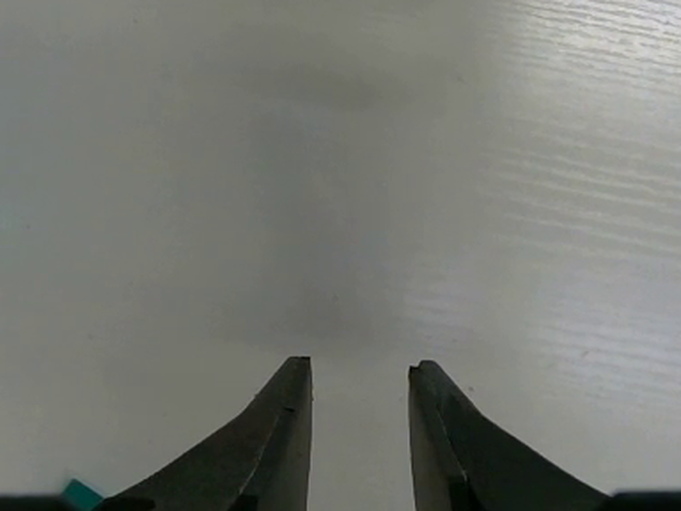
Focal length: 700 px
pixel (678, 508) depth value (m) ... 0.033
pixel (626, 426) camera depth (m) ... 0.241
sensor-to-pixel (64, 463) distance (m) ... 0.290
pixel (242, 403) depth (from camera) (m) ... 0.264
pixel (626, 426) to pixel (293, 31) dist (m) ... 0.175
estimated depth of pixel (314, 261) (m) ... 0.239
